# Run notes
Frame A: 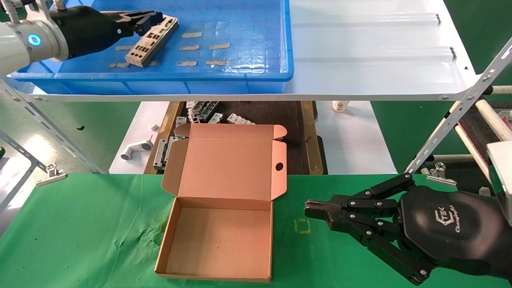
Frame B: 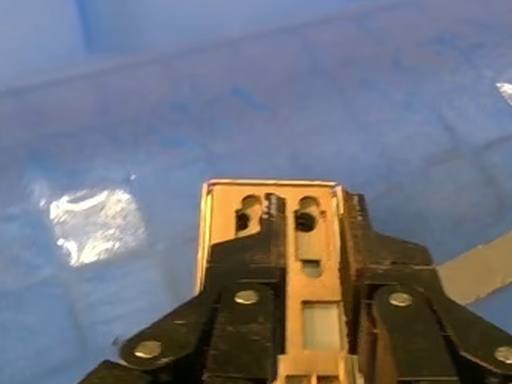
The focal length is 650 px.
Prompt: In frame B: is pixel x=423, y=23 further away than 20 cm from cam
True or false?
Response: true

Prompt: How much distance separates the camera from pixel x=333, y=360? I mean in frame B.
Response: 16.2 cm

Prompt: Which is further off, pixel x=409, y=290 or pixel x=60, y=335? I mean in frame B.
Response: pixel x=60, y=335

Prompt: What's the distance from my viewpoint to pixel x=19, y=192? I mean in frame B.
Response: 23.6 cm

